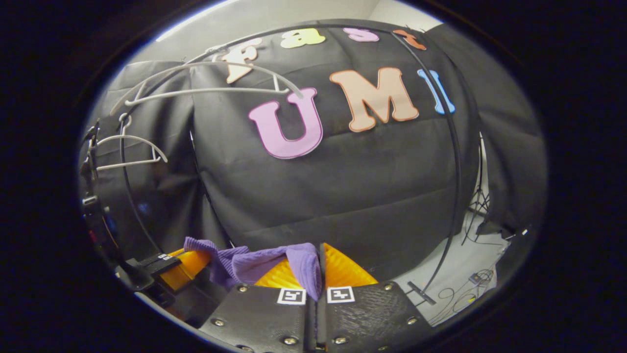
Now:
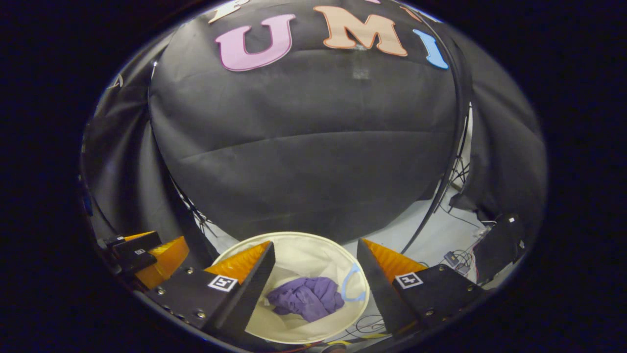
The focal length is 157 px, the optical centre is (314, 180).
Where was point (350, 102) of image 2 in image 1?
[378, 181]
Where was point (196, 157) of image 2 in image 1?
[256, 230]
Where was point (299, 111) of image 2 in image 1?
[339, 195]
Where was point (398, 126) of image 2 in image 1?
[418, 191]
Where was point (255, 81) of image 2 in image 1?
[299, 170]
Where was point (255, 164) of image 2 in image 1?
[308, 237]
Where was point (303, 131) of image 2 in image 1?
[345, 210]
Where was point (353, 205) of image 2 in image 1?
[388, 257]
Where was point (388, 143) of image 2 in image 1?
[411, 207]
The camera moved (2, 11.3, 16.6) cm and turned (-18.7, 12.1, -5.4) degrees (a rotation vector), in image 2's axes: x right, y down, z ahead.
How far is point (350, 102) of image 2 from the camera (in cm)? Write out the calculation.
Match in image 1: (378, 181)
Lens distortion: too large to triangulate
Depth by eye ≈ 44.4 cm
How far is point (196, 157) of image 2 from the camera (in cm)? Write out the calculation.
Match in image 1: (256, 230)
Lens distortion: too large to triangulate
Depth by eye ≈ 43.6 cm
